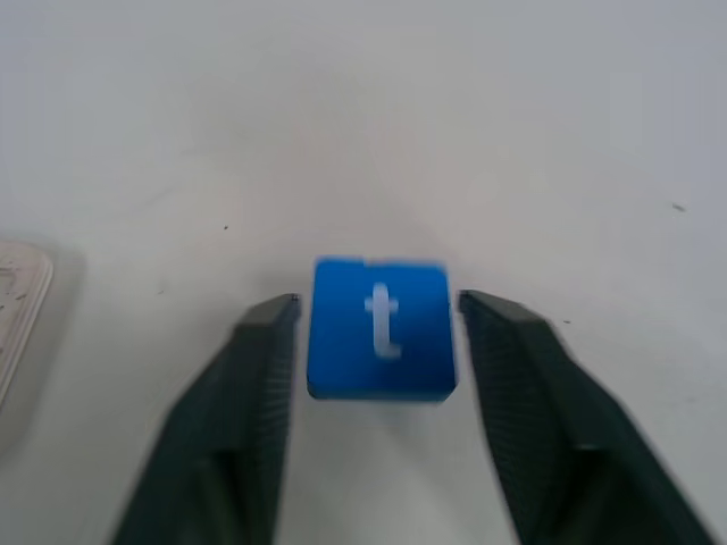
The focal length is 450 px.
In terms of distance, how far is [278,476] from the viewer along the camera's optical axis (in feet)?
0.267

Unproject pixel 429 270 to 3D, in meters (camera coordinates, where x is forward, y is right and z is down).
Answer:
(0.116, 0.019, 0.000)

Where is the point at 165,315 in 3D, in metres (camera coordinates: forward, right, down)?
(0.143, -0.061, 0.014)

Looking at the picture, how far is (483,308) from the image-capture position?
96 millimetres

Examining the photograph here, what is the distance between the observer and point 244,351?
0.073 m

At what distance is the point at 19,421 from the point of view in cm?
12.4

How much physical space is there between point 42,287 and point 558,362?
150 millimetres

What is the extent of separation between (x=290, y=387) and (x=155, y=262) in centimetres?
8.0

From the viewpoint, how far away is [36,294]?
0.139 meters

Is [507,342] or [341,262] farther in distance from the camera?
[341,262]

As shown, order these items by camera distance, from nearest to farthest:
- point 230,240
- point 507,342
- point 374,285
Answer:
point 507,342 < point 374,285 < point 230,240

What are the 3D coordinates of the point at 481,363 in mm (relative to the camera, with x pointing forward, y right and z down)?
(98, 28, 20)

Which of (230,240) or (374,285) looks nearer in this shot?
(374,285)

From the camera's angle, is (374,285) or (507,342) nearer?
(507,342)

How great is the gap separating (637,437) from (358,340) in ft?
0.195

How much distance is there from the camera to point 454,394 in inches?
4.79

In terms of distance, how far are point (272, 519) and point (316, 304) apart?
49 millimetres

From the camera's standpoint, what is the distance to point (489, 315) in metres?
0.092

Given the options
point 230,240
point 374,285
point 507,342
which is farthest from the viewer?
point 230,240

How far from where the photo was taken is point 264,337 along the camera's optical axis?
0.077 metres

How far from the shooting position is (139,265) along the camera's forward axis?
15.1 centimetres

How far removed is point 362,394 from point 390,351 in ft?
0.039

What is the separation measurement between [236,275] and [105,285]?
0.043m
